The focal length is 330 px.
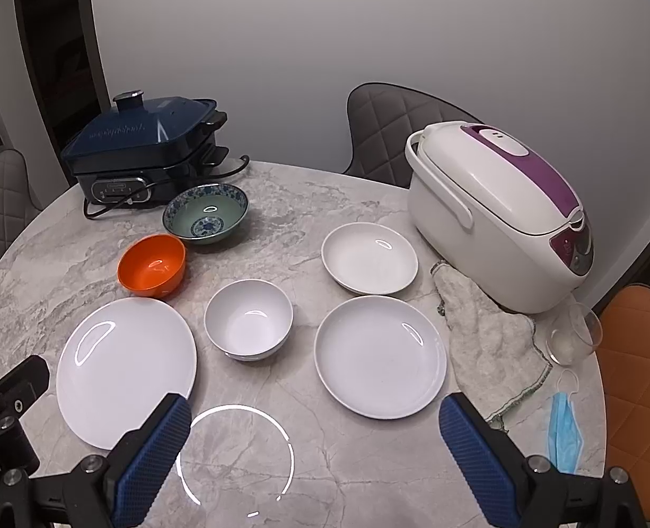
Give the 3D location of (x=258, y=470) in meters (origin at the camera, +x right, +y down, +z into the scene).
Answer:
(-0.073, 0.224, 0.299)

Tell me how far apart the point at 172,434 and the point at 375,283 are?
419 millimetres

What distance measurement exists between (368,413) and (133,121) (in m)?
0.618

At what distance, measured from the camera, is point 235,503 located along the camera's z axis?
0.887ft

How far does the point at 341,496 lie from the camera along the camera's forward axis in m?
0.286

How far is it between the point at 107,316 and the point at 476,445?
1.656 feet

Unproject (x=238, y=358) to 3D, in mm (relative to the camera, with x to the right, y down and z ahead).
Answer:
(-100, 107, 354)

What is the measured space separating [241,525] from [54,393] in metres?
0.325

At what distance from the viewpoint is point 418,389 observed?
37.8 cm

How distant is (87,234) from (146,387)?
0.386 metres

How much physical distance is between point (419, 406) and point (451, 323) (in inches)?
5.45

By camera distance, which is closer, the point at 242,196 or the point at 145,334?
the point at 145,334

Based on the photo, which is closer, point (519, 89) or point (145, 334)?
point (145, 334)

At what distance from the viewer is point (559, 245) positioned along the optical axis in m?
0.336

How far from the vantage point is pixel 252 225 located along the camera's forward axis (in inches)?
22.06

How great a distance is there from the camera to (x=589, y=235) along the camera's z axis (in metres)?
0.360

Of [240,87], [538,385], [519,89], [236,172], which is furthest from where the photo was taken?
[240,87]

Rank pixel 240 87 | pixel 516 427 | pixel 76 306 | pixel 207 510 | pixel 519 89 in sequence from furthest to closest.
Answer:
pixel 240 87, pixel 519 89, pixel 76 306, pixel 516 427, pixel 207 510

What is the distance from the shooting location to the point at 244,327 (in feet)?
1.378

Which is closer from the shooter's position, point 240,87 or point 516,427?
point 516,427

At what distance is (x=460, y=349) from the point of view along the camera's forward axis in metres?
0.403

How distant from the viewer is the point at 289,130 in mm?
1012

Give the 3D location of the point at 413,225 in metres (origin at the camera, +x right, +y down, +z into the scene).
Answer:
(0.165, -0.074, 0.591)
